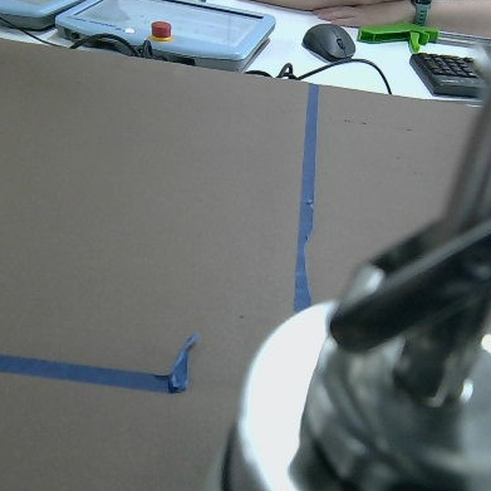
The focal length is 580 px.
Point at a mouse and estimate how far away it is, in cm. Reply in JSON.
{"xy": [328, 40], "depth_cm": 95.6}
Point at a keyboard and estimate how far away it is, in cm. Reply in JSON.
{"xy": [447, 75], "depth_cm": 90.4}
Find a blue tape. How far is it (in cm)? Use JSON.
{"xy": [141, 381], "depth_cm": 27.9}
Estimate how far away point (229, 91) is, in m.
0.558
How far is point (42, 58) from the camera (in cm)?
56.0
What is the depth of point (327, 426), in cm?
12.7
